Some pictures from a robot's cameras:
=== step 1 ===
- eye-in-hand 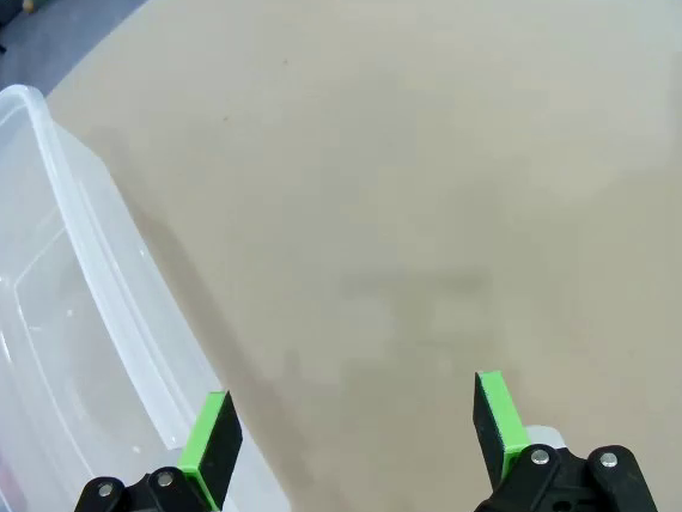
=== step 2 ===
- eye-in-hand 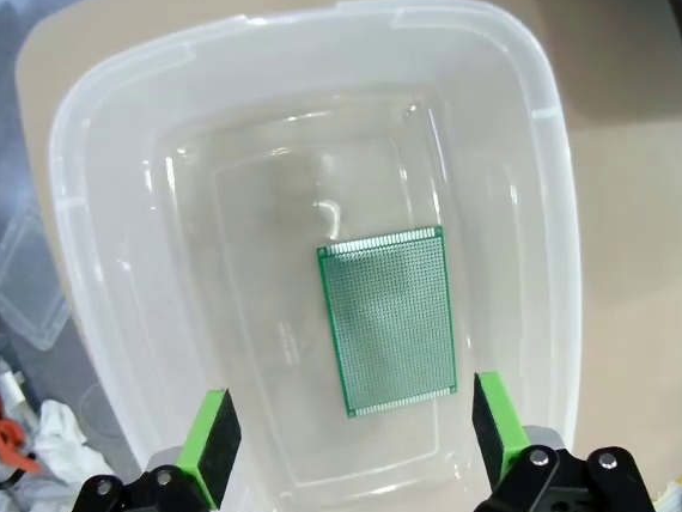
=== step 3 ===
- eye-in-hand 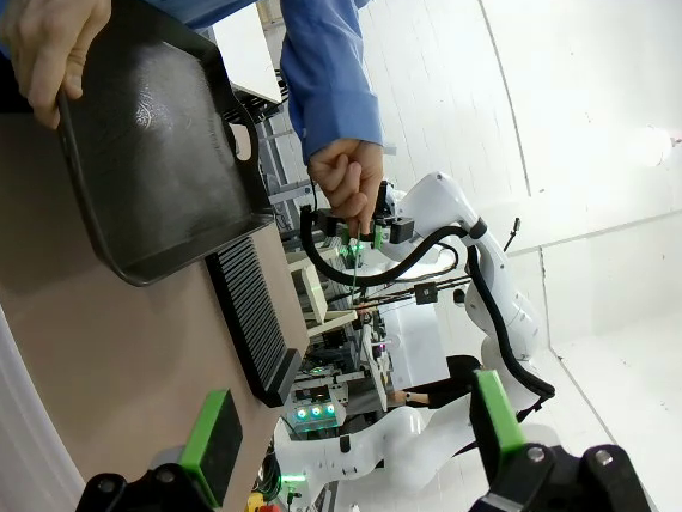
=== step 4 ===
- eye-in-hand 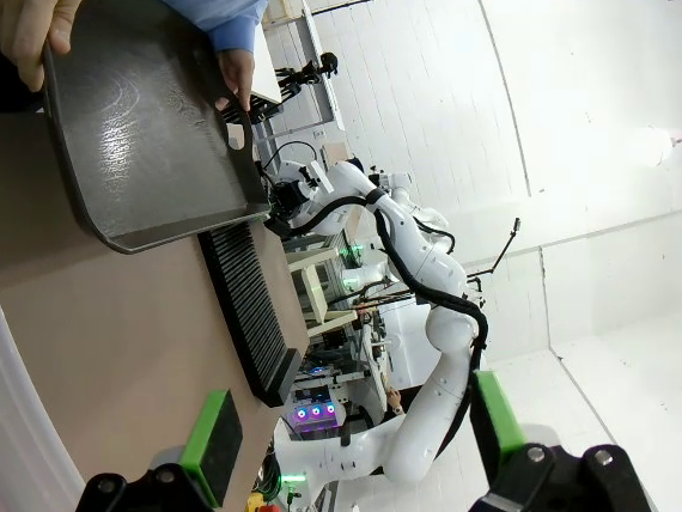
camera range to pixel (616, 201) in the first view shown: 9.0 in
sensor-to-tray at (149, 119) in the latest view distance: 16.1 in
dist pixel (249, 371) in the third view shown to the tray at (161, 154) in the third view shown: 16.6 in
